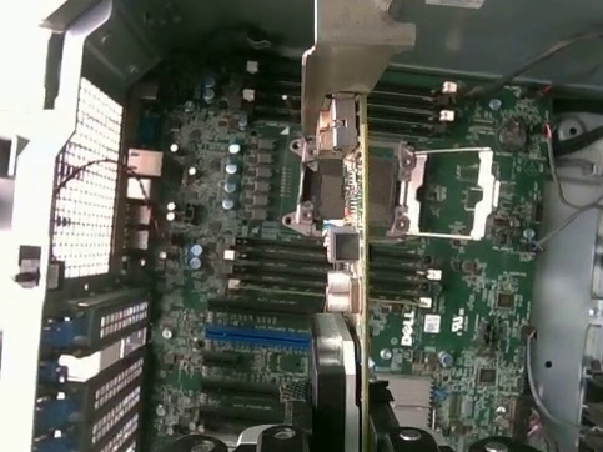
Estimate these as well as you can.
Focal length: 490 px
Input: Camera distance of the CPU socket at pixel [382, 190]?
Output: Its depth is about 14.4 inches.
Input: Say how far the motherboard at pixel [468, 307] is from the CPU socket at pixel [382, 190].
Output: Best guess: 4.3 inches.
Input: How far does the camera sit from the surface at [68, 21]?
Output: Its depth is about 9.3 inches.
Input: How far into the scene is the gpu at pixel [337, 370], counting from the camera?
Output: The camera is 5.1 inches from the gpu at pixel [337, 370].
